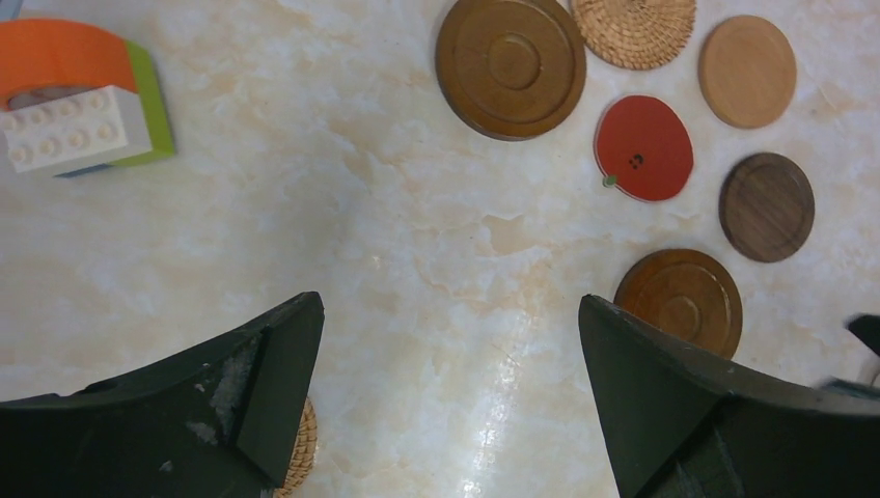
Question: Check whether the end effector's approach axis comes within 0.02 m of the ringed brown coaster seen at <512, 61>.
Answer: No.

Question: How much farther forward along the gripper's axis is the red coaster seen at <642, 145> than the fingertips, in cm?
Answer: It's 19.9 cm.

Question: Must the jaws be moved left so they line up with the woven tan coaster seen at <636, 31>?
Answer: No.

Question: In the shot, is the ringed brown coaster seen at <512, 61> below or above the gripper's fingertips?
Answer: The ringed brown coaster seen at <512, 61> appears above the gripper's fingertips in the shot.

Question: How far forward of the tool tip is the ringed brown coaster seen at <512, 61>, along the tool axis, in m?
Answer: Estimated 0.222 m.

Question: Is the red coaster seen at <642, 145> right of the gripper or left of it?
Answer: Right for the red coaster seen at <642, 145>.

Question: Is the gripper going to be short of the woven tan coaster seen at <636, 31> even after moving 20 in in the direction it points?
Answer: No.

